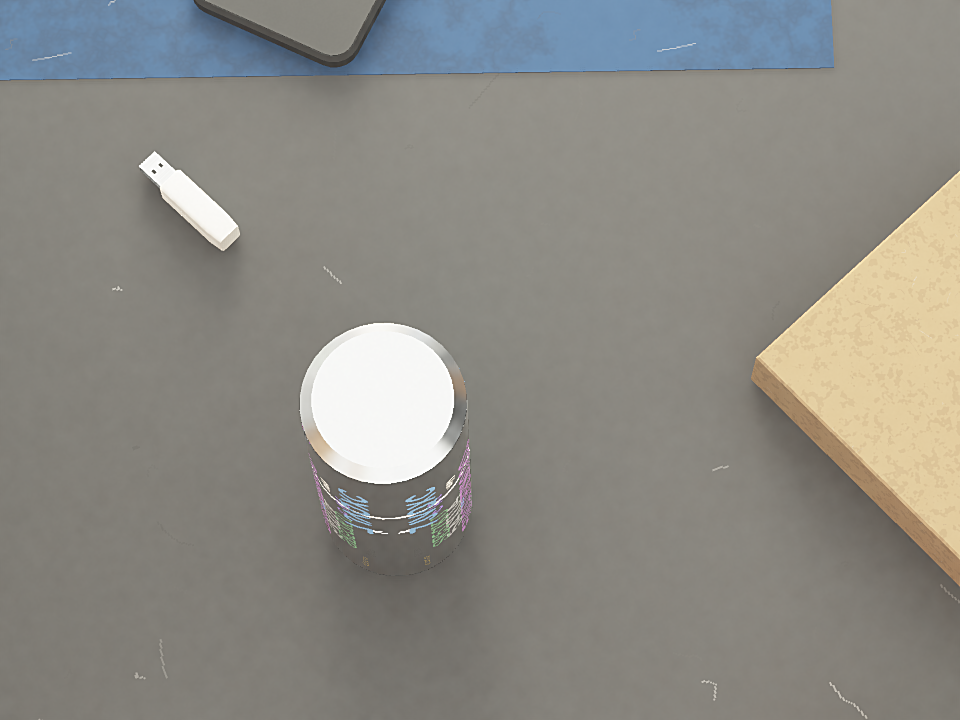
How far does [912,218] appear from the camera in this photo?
110.6 centimetres

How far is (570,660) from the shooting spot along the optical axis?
1088 millimetres

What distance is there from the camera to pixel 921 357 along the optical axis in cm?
109.1

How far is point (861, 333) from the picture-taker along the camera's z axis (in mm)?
1094

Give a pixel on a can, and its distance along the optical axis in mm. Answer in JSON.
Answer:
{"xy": [389, 447], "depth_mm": 972}

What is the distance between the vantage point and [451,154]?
45.05 inches

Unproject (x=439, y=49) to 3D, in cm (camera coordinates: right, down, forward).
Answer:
(-1.5, -11.6, 115.6)

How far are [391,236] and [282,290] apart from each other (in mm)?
45

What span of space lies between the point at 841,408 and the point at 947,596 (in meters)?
0.077

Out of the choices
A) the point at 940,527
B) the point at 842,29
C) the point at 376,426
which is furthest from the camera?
the point at 842,29

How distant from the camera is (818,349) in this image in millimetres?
1092

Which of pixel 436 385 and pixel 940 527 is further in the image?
pixel 940 527

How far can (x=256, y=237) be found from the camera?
1.136 m

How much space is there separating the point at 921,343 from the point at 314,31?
253 millimetres

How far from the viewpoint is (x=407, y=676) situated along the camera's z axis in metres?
1.086

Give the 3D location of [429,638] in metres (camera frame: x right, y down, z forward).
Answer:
(-0.018, 0.098, 1.090)

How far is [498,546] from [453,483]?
0.297ft

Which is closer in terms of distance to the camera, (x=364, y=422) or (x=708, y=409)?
(x=364, y=422)
